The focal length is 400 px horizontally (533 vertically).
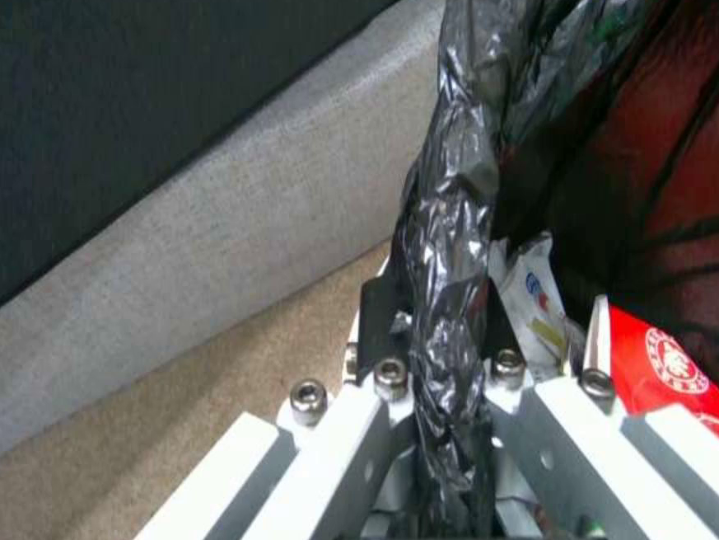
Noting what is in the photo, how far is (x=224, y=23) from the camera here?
0.239 meters

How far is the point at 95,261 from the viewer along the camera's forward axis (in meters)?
0.277

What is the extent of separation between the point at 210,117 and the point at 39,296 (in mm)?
151

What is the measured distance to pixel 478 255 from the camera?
96 mm

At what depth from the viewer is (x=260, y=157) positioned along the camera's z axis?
28.7 centimetres

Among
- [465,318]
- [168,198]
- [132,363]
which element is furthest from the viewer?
[132,363]

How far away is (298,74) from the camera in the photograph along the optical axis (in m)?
0.288

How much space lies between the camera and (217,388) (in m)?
0.377

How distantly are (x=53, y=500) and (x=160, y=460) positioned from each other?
9.2 centimetres

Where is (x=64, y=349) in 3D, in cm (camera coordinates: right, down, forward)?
(-23.0, 4.7, 31.4)

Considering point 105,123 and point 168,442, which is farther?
point 168,442

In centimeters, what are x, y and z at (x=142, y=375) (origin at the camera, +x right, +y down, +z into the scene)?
(-20.0, 7.3, 37.2)

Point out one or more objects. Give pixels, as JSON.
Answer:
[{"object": "red-white wrapper", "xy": [673, 377]}]

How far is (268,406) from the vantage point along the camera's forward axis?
1.208 feet

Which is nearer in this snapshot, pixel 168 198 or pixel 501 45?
pixel 501 45

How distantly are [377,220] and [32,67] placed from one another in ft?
0.861

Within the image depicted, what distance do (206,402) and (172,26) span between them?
0.247 metres

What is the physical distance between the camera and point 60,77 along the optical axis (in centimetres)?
20.2
